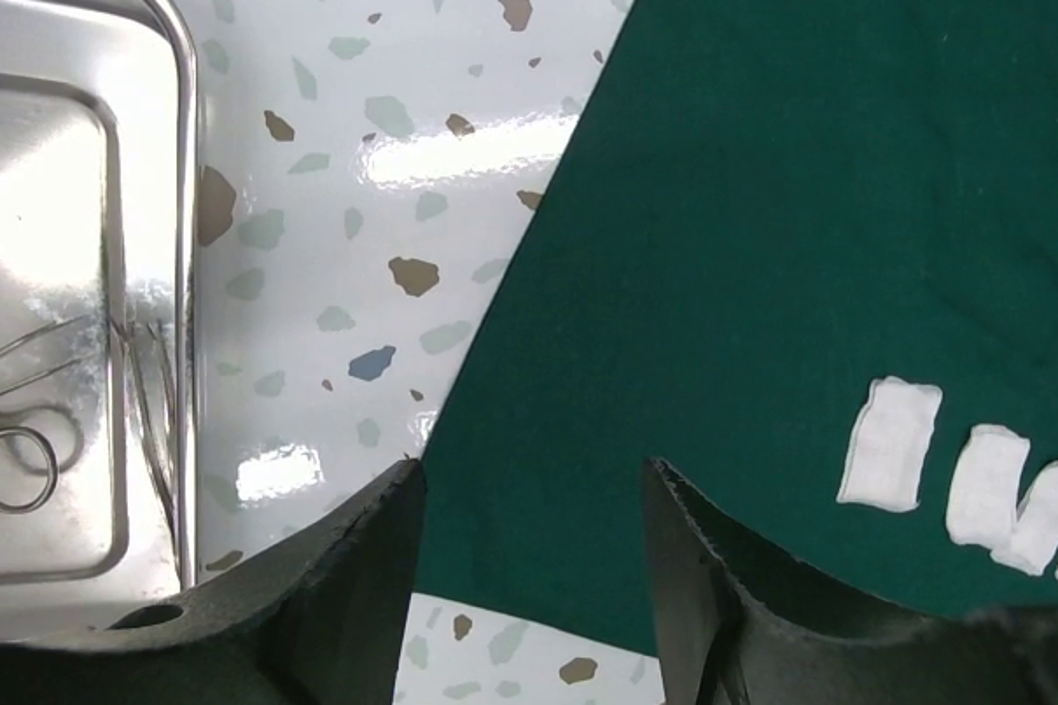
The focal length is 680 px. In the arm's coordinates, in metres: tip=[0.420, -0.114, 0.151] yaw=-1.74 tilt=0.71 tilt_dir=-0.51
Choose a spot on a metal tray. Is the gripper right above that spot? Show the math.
Metal tray: pixel (98, 95)
Going straight down, the gripper lands at: (452, 355)
Gap right in the picture ~ -0.114 m
Gap up in the picture ~ 0.093 m
Picture right, in the arm's axes = (cos(yaw), sin(yaw)) = (cos(-1.74), sin(-1.74)) = (-0.168, -0.986)
Picture up, in the arm's axes = (-sin(yaw), cos(yaw)) = (0.986, -0.168)
Move = gap right * picture right + gap up * picture up = -0.114 * (-0.168, -0.986) + 0.093 * (0.986, -0.168) = (0.111, 0.097) m
Goal = tip + move = (0.420, -0.114) + (0.111, 0.097) = (0.531, -0.017) m
Distance to move = sqrt(0.111**2 + 0.097**2) = 0.147 m
Lined up (within 0.02 m)? 0.147 >= 0.02, so no
